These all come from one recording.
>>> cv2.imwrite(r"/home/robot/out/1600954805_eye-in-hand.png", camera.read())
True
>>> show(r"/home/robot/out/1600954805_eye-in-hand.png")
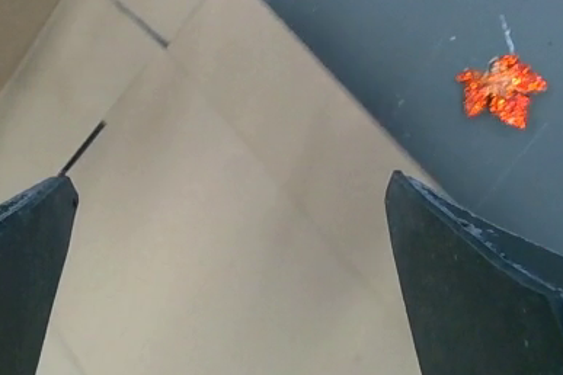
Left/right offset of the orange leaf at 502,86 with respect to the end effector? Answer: right: 0.152 m
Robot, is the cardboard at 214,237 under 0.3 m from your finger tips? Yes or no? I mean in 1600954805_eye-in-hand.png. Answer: yes
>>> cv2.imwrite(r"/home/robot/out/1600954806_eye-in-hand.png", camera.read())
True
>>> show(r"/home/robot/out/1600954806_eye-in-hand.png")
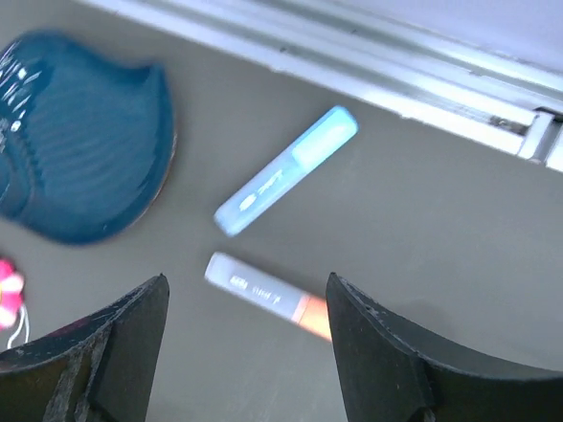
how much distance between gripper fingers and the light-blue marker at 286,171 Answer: 0.130 m
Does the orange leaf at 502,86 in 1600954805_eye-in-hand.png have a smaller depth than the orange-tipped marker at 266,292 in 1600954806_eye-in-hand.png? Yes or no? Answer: no
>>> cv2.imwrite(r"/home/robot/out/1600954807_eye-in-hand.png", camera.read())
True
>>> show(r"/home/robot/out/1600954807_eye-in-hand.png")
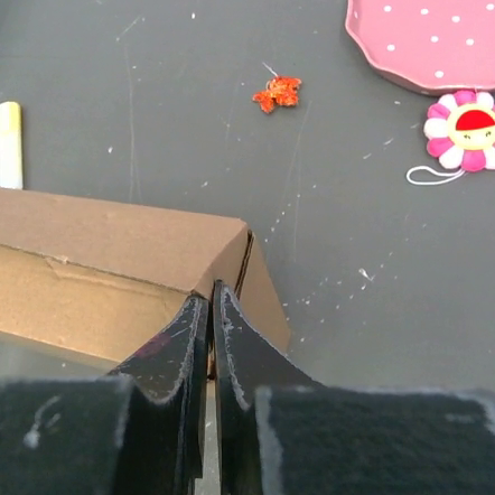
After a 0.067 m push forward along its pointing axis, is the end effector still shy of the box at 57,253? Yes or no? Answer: no
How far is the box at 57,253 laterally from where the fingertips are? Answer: left: 0.064 m
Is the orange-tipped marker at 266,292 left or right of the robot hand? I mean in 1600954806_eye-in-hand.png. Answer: right
